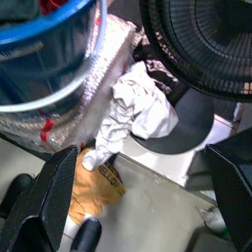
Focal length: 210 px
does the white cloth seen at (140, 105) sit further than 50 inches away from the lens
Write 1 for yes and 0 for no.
0
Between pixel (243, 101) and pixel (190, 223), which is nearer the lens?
Pixel (243, 101).
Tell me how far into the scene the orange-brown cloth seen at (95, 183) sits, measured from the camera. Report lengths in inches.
24.4 inches.
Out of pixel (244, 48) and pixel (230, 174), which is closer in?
Pixel (230, 174).
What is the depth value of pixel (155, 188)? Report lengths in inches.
27.5 inches.
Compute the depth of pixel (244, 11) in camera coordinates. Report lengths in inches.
12.0 inches.
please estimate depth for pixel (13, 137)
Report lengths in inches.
20.4 inches.
